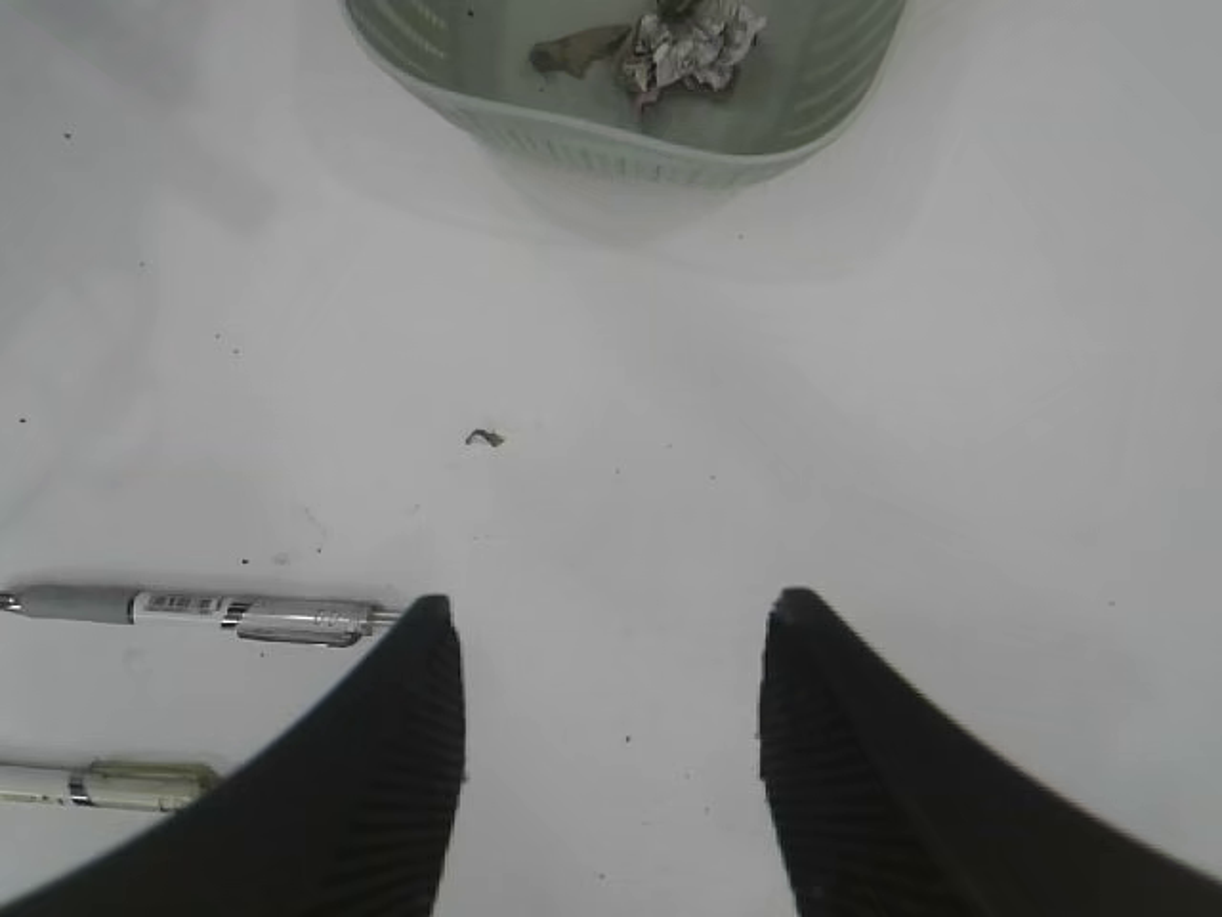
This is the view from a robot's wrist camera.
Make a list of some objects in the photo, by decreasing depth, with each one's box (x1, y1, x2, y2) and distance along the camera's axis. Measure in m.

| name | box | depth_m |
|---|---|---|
| brown debris piece | [529, 25, 632, 78] | 0.334 |
| green plastic basket | [346, 0, 905, 187] | 0.326 |
| crumpled wrapper | [621, 0, 766, 96] | 0.318 |

